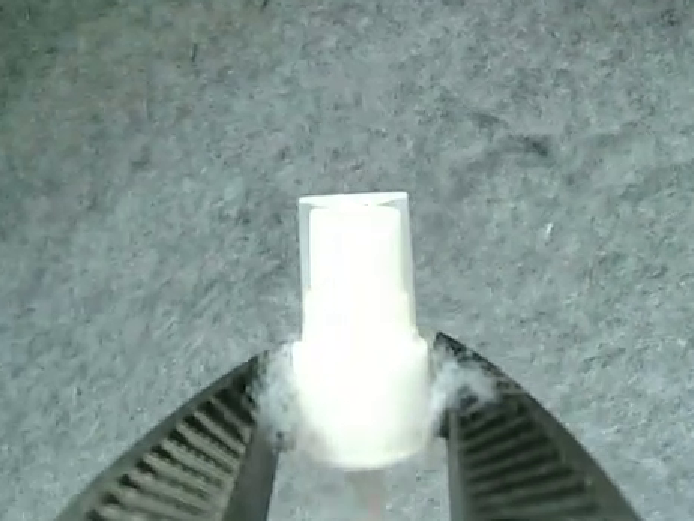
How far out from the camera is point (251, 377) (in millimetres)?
120

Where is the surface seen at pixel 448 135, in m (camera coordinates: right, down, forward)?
(0.045, -0.055, 0.300)

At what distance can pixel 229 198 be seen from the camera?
31.2cm

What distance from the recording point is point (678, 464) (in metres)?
0.281

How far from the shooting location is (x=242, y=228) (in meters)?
0.311

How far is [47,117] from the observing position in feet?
1.073

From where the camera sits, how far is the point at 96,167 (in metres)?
0.322

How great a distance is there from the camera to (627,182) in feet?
0.945

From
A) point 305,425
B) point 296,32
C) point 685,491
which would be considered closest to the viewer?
point 305,425

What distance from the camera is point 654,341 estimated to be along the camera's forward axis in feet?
0.933

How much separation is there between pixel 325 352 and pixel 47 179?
264 millimetres

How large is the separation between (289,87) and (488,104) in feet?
0.297

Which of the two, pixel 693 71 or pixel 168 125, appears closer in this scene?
pixel 693 71

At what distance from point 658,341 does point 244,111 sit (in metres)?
0.207

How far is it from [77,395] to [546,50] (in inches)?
10.41

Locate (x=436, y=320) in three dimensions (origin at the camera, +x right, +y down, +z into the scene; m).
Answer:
(0.039, 0.026, 0.297)

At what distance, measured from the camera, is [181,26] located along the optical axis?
1.048 ft

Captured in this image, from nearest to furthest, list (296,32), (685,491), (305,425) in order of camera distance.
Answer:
(305,425)
(685,491)
(296,32)

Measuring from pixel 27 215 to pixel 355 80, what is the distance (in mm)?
169

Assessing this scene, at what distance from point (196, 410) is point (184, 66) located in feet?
0.802

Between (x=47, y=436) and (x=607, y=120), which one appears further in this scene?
(x=47, y=436)

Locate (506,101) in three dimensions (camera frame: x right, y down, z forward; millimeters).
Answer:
(70, -70, 297)
